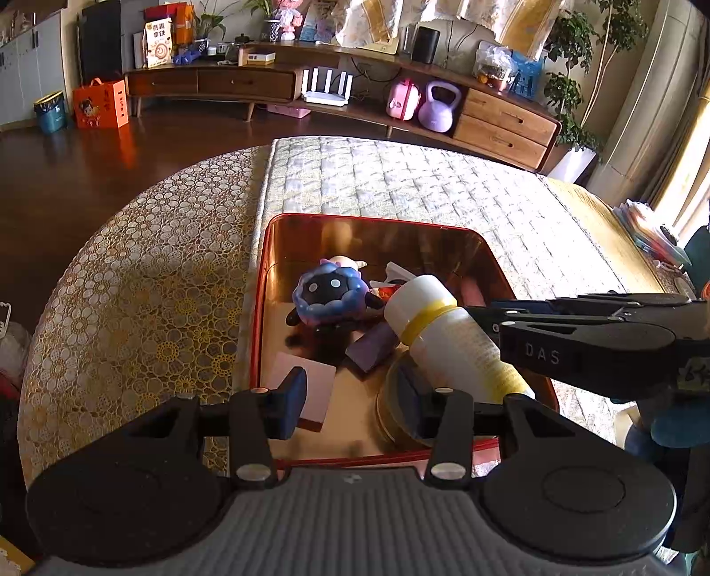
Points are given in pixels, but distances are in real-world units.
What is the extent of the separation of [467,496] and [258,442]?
0.048 metres

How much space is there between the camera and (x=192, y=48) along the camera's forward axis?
1.433 meters

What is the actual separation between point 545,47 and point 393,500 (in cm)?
194.9

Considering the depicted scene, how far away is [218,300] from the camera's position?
10.41 inches

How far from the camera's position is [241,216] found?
0.341m

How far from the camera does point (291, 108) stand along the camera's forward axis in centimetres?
166.4

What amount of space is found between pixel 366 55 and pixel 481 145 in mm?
741

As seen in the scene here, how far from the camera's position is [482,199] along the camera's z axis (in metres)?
0.448

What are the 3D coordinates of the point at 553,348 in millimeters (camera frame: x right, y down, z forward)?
(80, 21, 114)

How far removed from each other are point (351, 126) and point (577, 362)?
6.250 ft

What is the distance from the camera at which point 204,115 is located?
64.28 inches

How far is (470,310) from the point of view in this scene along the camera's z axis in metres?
0.193

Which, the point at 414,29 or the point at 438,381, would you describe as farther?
the point at 414,29

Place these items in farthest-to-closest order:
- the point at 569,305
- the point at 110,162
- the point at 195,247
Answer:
1. the point at 110,162
2. the point at 195,247
3. the point at 569,305

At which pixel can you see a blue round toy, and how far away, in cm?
[331, 295], 21.3 cm

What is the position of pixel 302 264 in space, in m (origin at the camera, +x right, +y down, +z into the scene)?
(-0.042, -0.027, 0.284)

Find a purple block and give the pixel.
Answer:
(371, 350)

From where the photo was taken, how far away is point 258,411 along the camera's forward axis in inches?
3.50

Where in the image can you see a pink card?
[311, 390]

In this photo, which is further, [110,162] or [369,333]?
[110,162]

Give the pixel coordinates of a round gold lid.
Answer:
(391,412)
